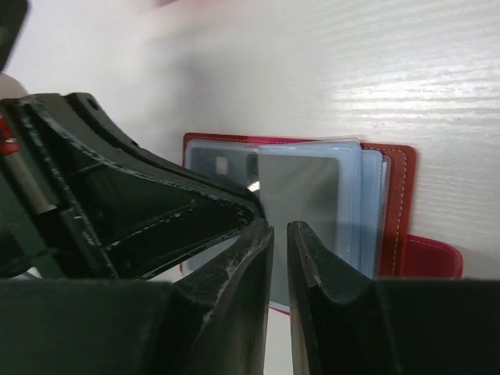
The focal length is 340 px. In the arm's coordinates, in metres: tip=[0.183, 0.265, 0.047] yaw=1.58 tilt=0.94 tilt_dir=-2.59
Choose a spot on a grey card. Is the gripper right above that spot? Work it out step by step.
Grey card: pixel (296, 195)
Where the gripper would land: (324, 213)
Error right in the picture ≈ -0.012 m
Error up in the picture ≈ 0.010 m
Picture right, in the arm's axes = (cos(yaw), sin(yaw)) = (cos(1.58), sin(1.58)) = (-0.009, 1.000)
Picture up, in the arm's axes = (-sin(yaw), cos(yaw)) = (-1.000, -0.009)
Move = error right × picture right + error up × picture up = -0.012 × (-0.009, 1.000) + 0.010 × (-1.000, -0.009) = (-0.010, -0.012) m
Target = tip + move = (0.183, 0.265) + (-0.010, -0.012) = (0.173, 0.253) m
Distance to move = √((-0.010)² + (-0.012)²) = 0.016 m
Lined up (within 0.02 m)? 0.016 < 0.02, so yes
